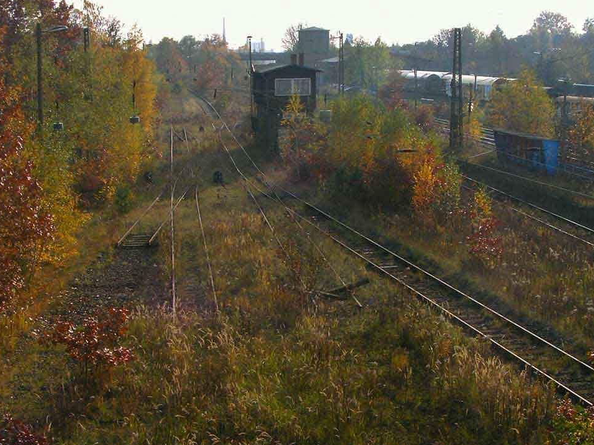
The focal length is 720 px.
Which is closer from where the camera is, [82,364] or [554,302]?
[82,364]

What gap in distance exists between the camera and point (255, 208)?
101 feet

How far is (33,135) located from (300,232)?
9526mm

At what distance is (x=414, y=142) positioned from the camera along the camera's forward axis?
30.0 m

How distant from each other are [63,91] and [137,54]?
595 inches

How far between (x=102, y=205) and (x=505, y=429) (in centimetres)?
2393

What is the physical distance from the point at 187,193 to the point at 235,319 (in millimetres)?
20397

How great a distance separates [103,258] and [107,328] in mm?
8893

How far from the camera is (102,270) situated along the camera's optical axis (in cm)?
2058

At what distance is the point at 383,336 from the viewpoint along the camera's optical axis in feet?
47.9

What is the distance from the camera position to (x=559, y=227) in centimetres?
2619

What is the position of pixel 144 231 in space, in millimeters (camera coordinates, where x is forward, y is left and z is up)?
(25944, 5602, -327)

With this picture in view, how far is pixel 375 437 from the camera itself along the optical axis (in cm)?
1048

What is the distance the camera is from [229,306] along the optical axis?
16.4 metres

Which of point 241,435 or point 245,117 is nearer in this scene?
point 241,435

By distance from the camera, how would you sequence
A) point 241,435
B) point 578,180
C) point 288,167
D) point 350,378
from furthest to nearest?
point 288,167 → point 578,180 → point 350,378 → point 241,435

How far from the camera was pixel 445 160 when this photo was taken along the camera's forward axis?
3525 centimetres

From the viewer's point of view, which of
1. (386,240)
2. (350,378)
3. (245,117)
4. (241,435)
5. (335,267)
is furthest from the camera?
(245,117)

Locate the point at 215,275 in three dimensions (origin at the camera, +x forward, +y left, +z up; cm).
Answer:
(1957, 224, -145)

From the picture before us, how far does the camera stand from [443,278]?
19786 mm

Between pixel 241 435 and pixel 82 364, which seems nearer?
pixel 241 435

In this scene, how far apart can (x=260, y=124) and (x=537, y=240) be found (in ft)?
101

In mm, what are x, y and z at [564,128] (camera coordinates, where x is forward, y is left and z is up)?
(38113, -13889, 4879)
